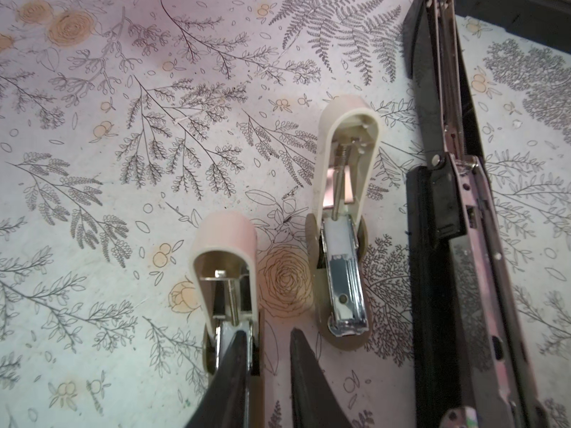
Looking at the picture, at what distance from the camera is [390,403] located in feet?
0.413

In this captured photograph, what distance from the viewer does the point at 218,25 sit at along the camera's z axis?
0.196m

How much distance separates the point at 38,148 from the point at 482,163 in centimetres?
28.0

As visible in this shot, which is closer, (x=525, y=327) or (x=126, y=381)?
(x=126, y=381)

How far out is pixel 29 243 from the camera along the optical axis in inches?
5.28

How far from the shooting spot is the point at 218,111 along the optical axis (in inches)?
6.70

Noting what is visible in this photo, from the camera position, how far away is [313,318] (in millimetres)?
134

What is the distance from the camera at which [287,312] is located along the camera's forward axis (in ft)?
0.440

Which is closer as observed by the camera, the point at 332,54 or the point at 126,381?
the point at 126,381

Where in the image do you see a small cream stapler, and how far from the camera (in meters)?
(226,266), 0.079 meters

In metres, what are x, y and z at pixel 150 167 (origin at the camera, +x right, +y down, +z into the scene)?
(-0.091, -0.029, 0.154)

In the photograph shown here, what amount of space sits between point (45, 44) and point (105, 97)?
8.0cm

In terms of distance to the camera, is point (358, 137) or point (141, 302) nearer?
point (358, 137)

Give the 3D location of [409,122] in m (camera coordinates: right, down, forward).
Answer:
(0.088, -0.062, 0.178)

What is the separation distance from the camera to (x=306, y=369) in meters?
0.073

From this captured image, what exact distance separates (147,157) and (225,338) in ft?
0.397

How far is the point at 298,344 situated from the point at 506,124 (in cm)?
20.9

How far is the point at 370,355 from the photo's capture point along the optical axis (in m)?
0.132
